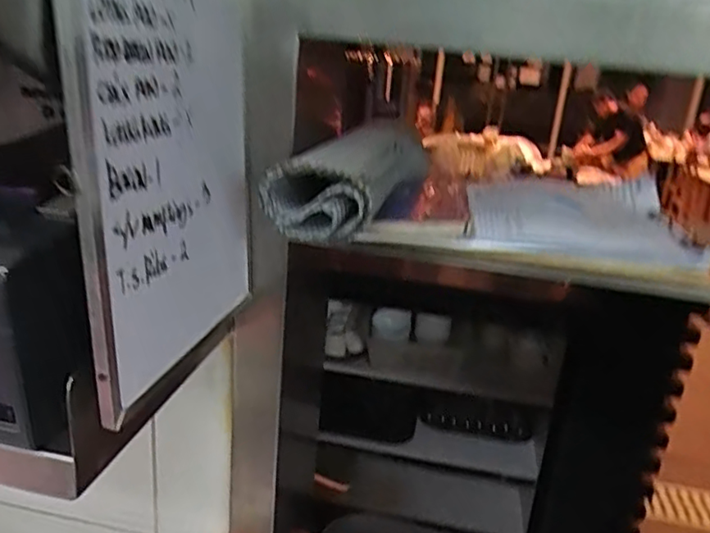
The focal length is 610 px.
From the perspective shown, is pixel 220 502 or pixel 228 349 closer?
pixel 228 349

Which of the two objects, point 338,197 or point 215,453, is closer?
point 338,197

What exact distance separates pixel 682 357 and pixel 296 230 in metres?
1.407

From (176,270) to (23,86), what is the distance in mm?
276

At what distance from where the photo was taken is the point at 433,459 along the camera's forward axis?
1.978 meters

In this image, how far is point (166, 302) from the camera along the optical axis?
40.8cm

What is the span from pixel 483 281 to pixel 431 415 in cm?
47.1

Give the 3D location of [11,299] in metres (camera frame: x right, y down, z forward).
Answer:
(-0.182, 0.018, 0.324)

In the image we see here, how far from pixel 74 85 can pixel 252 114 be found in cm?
18.8

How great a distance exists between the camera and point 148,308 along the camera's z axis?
0.387 meters

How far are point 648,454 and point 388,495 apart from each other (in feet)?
2.712

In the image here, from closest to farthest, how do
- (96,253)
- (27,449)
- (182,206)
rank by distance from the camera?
(96,253) < (27,449) < (182,206)

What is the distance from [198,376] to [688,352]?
4.431 feet

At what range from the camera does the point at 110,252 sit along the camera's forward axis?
336 mm

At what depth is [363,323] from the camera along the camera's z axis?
1.839 meters

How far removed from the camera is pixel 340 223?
1.443 feet

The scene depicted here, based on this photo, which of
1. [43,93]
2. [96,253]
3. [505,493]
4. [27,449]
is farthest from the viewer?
[505,493]

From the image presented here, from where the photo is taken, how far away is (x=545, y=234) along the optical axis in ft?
1.632

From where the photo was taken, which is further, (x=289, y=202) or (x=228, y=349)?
(x=228, y=349)

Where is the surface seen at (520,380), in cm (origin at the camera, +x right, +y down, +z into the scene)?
(50.8, 35.0, 188.0)

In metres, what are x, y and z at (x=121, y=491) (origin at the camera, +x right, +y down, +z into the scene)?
(-0.265, 0.256, 0.694)

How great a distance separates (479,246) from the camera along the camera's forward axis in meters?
0.481

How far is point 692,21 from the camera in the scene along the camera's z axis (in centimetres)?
45.1
